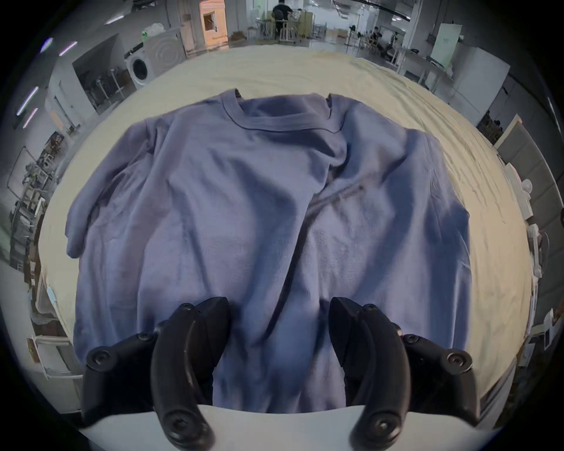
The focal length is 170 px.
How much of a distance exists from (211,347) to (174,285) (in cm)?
5.4

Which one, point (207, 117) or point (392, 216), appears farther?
point (207, 117)

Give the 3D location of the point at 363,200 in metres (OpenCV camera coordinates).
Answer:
(0.067, -0.021, 0.126)

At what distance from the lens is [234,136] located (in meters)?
0.176

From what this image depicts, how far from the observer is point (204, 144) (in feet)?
0.560

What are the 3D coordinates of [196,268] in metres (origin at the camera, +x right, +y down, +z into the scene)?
(-0.060, 0.030, 0.105)

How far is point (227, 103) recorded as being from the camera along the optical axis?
0.164 meters

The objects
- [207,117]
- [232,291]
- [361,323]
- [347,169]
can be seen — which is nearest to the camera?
[361,323]

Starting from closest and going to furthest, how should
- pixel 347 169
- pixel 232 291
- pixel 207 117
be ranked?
pixel 232 291 < pixel 347 169 < pixel 207 117

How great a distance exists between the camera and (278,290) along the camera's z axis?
3.82 inches

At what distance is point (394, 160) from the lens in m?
0.134

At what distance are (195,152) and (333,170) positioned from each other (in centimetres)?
15.4

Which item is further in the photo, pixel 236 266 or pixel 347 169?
pixel 347 169

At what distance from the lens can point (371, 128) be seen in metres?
0.140

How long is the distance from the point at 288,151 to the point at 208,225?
0.364 feet

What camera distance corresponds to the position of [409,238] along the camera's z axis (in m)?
0.108

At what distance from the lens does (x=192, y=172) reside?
15.8 cm

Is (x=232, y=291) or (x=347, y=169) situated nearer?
(x=232, y=291)

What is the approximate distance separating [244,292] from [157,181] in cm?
14.9

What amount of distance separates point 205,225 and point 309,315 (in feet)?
0.349

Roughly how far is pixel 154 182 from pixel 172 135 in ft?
0.212

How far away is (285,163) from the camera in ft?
0.526

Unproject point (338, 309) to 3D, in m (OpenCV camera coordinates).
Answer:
(0.042, 0.062, 0.111)
